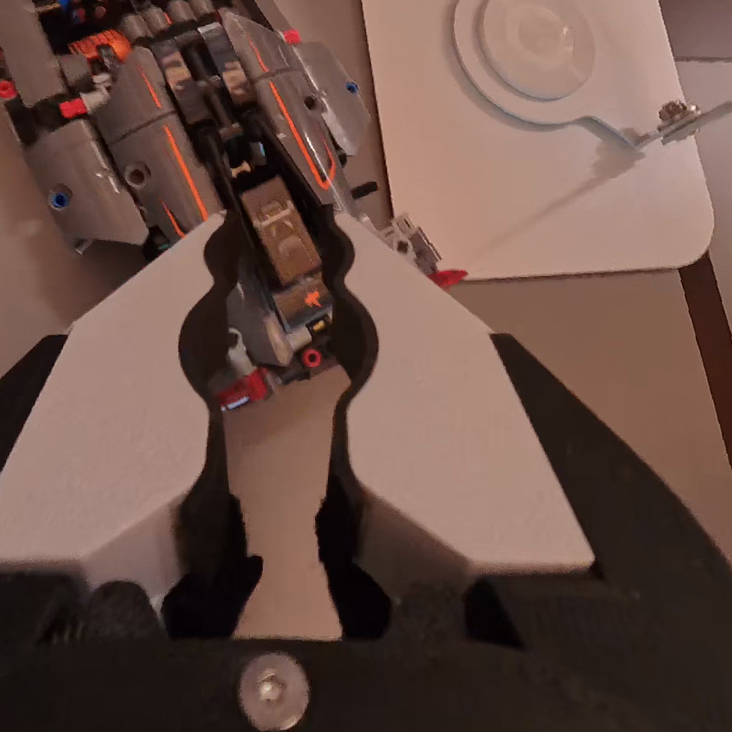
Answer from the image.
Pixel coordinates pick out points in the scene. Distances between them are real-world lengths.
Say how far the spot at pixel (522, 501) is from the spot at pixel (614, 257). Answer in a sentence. A string stretched from the spot at pixel (522, 501) to the spot at pixel (614, 257) would measure 248 millimeters.
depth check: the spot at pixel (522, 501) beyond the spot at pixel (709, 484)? no
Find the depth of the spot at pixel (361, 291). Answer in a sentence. The estimated depth of the spot at pixel (361, 291) from the camera is 104 millimeters.
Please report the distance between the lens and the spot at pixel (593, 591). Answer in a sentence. The image puts the spot at pixel (593, 591) at a depth of 69 millimeters.
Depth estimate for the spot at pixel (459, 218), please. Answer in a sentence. From where the picture was taken, the spot at pixel (459, 218) is about 269 millimeters away.
